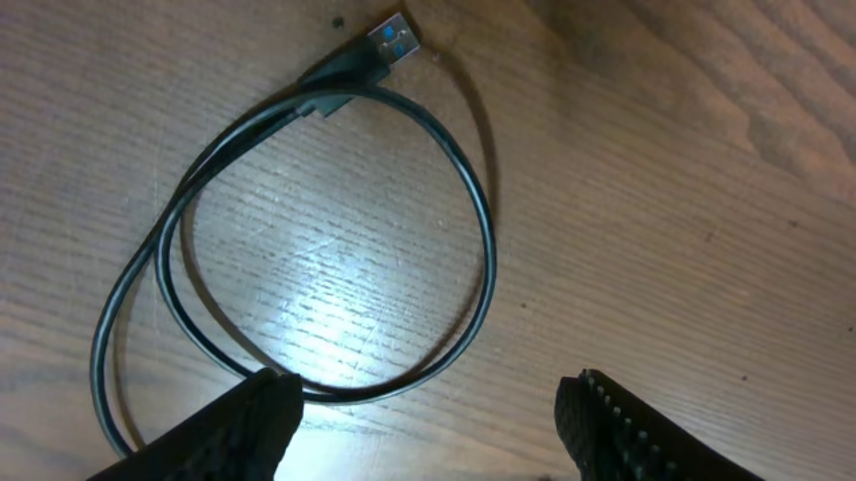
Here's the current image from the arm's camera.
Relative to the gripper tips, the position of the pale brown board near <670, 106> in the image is higher.
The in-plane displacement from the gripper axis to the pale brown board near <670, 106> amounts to 9.0 centimeters right and 4.7 centimeters up.
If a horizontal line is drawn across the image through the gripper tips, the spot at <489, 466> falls below it.
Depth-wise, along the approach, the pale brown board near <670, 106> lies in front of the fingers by 9.6 centimeters.
